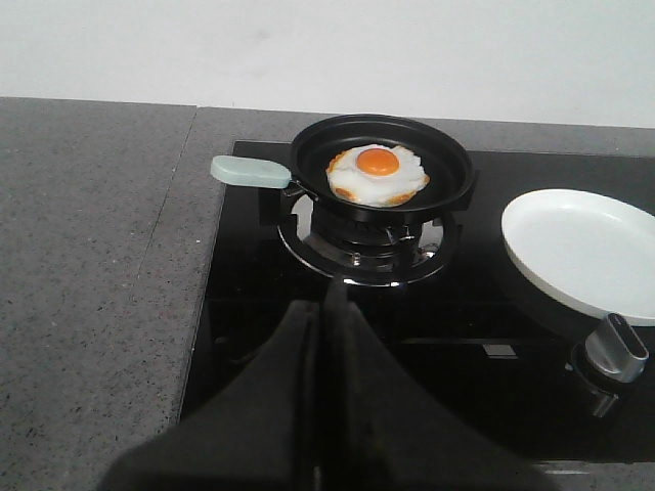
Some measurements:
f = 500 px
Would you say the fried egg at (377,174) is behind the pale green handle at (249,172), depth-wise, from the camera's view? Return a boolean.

True

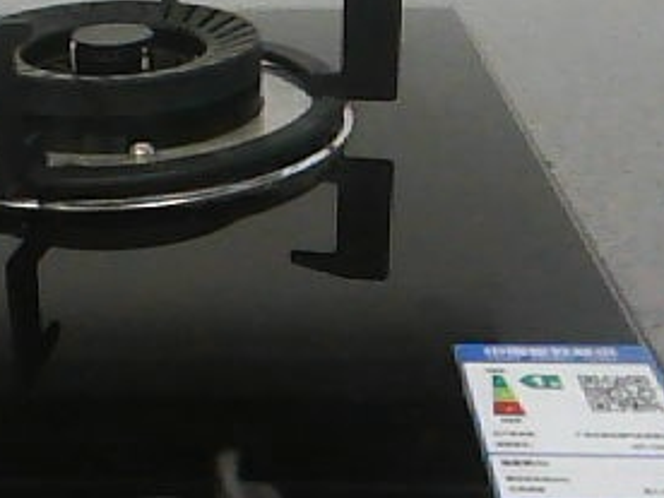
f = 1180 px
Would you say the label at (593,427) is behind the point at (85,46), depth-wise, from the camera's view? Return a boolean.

False

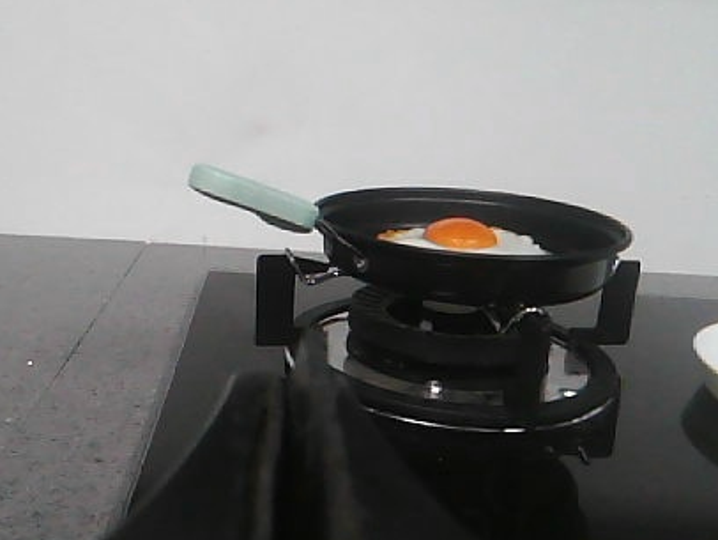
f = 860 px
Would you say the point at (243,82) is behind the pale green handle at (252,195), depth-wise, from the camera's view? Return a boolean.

True

